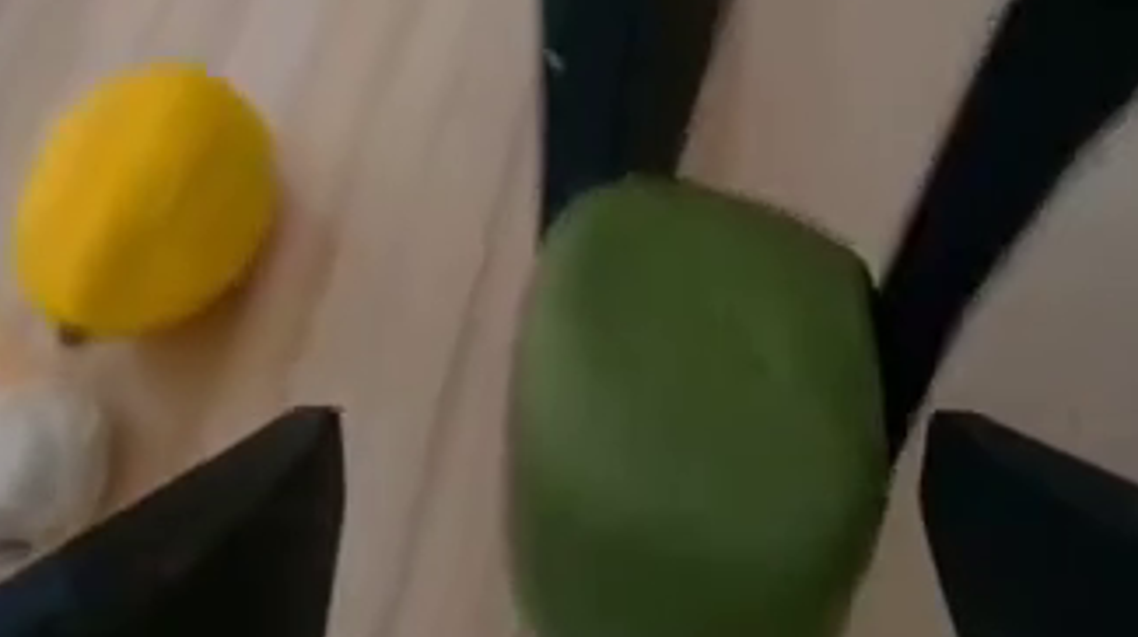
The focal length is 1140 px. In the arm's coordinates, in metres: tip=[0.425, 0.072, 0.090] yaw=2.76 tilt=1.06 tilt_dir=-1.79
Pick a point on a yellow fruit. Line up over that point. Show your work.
Yellow fruit: pixel (148, 201)
Spot straight below the gripper: (655, 467)
Error right in the image ≈ -0.108 m
Error up in the image ≈ 0.099 m
Image right, in the arm's axes = (cos(yaw), sin(yaw)) = (cos(2.76), sin(2.76)) = (-0.928, 0.372)
Image up, in the arm's axes = (-sin(yaw), cos(yaw)) = (-0.372, -0.928)
Move = error right · image right + error up · image up = -0.108 · (-0.928, 0.372) + 0.099 · (-0.372, -0.928) = (0.063, -0.132) m
Goal = tip + move = (0.425, 0.072) + (0.063, -0.132) = (0.488, -0.060) m
Distance to move = √(0.063² + (-0.132)²) = 0.146 m
Lined up to begin with (within 0.02 m)? 0.146 ≥ 0.02, so no
